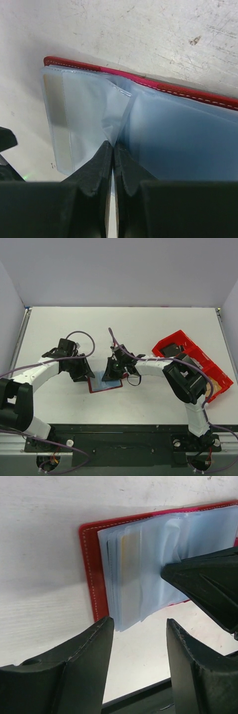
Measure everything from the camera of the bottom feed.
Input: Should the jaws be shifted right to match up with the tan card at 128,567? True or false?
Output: False.
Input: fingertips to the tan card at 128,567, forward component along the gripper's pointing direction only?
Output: About 5.0 cm.
